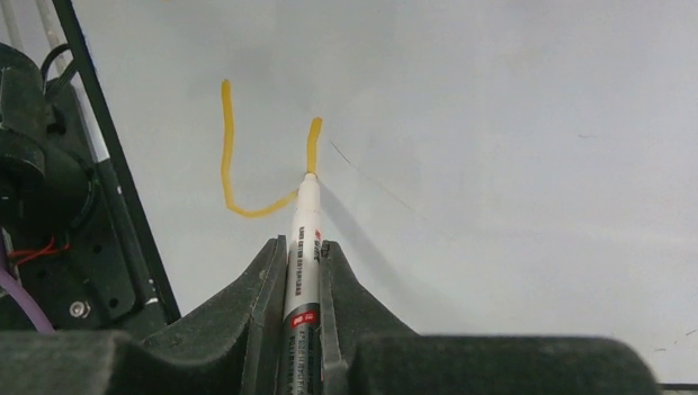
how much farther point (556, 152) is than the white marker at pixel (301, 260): 5.3 centimetres
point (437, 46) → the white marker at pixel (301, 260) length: 8.1 centimetres
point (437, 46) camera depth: 15.6 centimetres
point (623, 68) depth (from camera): 16.2 centimetres
